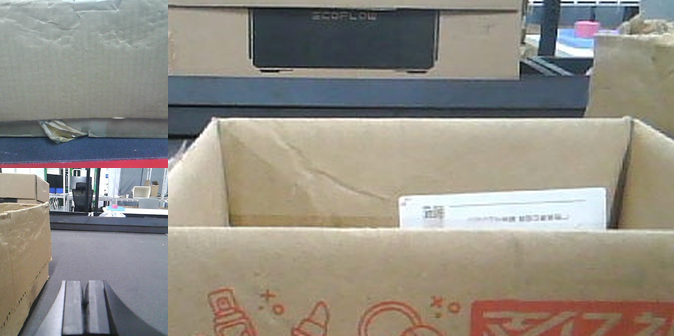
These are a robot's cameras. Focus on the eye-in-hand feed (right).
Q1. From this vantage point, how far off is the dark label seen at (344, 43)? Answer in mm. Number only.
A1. 1027

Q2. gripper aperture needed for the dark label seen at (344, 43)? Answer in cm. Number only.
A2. 7.7

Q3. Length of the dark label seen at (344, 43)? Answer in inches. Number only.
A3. 10.2

